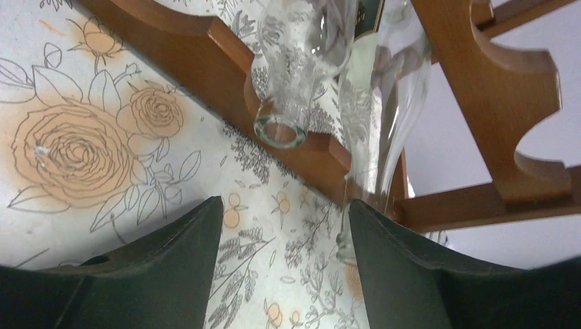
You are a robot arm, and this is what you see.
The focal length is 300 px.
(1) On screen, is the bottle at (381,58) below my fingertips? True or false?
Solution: false
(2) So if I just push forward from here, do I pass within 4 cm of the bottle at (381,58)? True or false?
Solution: false
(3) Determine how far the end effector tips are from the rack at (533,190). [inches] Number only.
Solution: 6.5
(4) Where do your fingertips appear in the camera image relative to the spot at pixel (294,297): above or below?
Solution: above
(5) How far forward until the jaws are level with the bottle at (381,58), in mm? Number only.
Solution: 169
